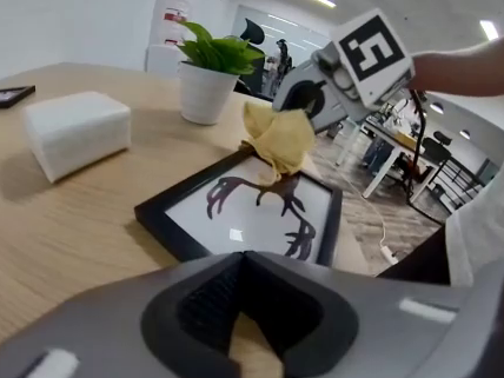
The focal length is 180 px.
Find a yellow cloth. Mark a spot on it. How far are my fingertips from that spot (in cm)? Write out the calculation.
Where the fingertips would meet: at (248, 249), depth: about 11.0 cm
Yellow cloth: at (283, 137), depth: about 21.4 cm
Forward = object depth - fingertip depth = 21.4 - 11.0 = 10.4 cm
Right of the fingertips: about 5.0 cm
Down from the fingertips: about -9.2 cm
Total distance = sqrt(forward^2 + right^2 + down^2) = sqrt(10.4^2 + 5.0^2 + (-9.2)^2) = 14.8 cm
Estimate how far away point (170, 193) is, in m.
0.146
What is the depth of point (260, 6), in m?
3.704
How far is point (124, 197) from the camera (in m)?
0.142
